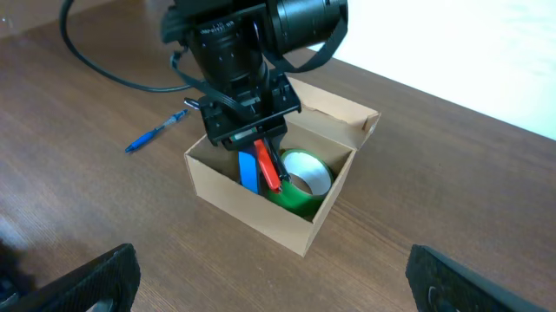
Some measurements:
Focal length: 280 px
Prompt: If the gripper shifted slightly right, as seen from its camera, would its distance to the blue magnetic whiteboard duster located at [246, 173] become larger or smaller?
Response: larger

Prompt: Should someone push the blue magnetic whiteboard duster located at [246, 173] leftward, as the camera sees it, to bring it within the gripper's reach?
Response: no

